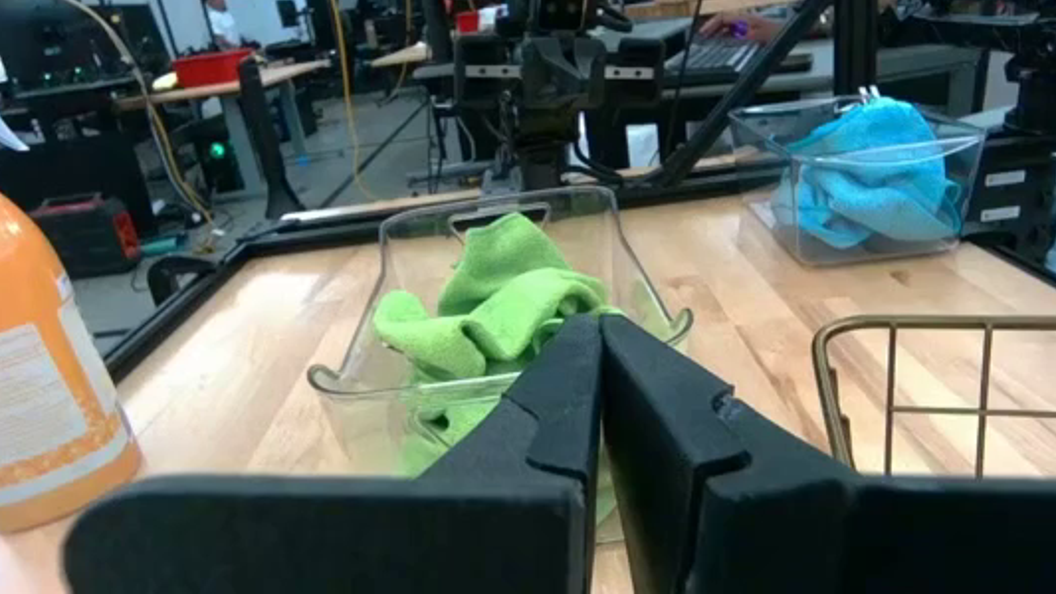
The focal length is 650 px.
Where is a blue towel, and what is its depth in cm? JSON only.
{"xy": [878, 191], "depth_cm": 52.3}
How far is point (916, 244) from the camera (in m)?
0.54
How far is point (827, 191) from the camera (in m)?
0.54
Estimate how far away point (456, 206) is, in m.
0.50
